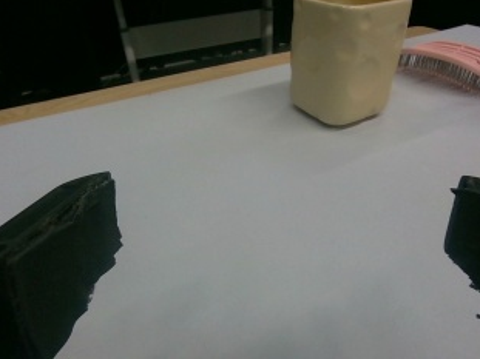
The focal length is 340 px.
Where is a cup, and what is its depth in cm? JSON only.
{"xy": [351, 22], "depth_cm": 26.4}
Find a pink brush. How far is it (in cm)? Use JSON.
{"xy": [457, 62], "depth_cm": 38.7}
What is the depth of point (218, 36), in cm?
176.4
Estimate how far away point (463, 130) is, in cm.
32.4
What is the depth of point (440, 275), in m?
0.195
